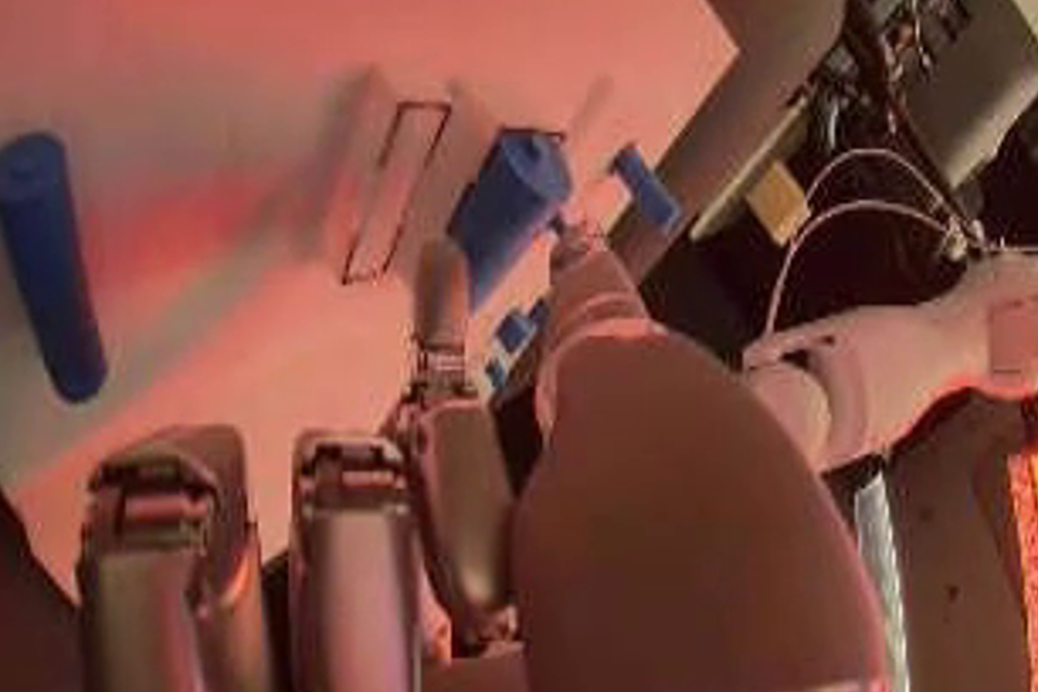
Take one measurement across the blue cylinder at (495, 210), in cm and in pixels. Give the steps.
Real size ≈ 2.5 cm
Opposite edges: (465, 192), (535, 234)
Size in the image = √((535 − 465)² + (234 − 192)²) = 82 px
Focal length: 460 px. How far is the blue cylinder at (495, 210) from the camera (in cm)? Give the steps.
Distance = focal length × real size / size in the image = 460 × 2.5 / 82 = 14.0 cm
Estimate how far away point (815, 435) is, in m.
0.316
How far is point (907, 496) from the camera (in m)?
2.081
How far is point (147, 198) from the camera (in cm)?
7.8
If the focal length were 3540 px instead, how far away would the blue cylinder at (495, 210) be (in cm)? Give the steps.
Distance = focal length × real size / size in the image = 3540 × 2.5 / 82 = 107.9 cm
